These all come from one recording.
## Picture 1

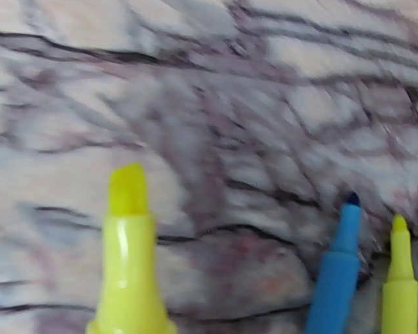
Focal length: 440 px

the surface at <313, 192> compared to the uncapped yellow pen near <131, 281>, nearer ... The uncapped yellow pen near <131, 281>
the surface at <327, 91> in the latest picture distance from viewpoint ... 18.7 cm
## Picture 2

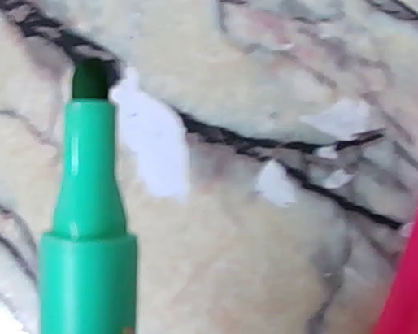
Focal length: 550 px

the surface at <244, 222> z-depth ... 17.4 cm
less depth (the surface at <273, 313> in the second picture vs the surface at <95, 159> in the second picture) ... The surface at <95, 159> in the second picture
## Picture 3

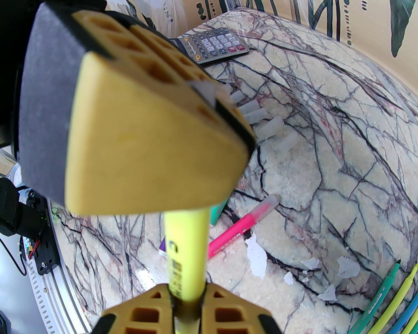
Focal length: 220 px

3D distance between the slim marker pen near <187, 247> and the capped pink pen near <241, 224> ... 17.9 cm
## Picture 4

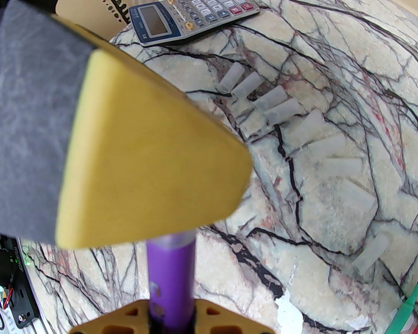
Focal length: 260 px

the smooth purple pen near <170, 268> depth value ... 6.5 cm
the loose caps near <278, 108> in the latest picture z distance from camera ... 24.6 cm
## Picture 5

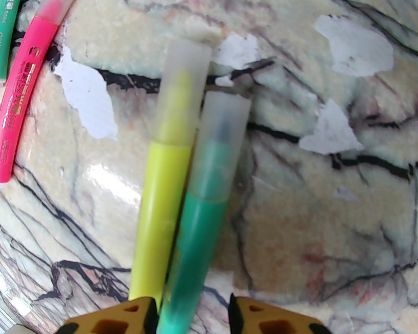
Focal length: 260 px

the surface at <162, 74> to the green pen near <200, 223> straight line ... 5.6 cm
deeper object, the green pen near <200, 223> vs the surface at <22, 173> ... The surface at <22, 173>
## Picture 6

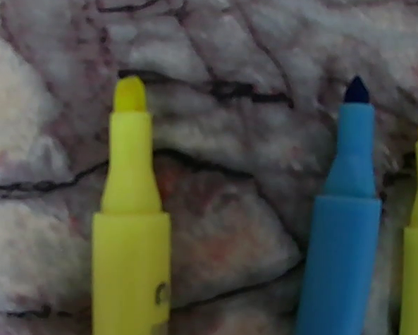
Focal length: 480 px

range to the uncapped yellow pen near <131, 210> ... 8.7 cm
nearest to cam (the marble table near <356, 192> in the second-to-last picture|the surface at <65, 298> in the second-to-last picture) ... The marble table near <356, 192> in the second-to-last picture
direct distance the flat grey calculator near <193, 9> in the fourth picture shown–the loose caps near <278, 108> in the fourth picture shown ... 21.2 cm
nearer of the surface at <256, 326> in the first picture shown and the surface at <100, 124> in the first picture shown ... The surface at <256, 326> in the first picture shown
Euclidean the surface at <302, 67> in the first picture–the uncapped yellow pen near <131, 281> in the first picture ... 14.7 cm
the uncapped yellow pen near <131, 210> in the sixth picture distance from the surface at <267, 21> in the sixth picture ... 5.2 cm
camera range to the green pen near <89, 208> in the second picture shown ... 7.2 cm
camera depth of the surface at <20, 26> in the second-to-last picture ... 9.7 cm
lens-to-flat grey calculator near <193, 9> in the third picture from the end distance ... 32.6 cm
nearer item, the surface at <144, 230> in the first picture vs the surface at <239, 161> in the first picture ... The surface at <144, 230> in the first picture
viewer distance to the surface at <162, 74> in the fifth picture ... 9.1 cm
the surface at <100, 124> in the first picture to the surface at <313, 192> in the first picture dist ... 9.1 cm
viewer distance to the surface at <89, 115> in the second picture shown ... 7.5 cm
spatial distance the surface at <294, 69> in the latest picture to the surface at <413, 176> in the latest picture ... 4.0 cm
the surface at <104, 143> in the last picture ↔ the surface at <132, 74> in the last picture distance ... 1.6 cm
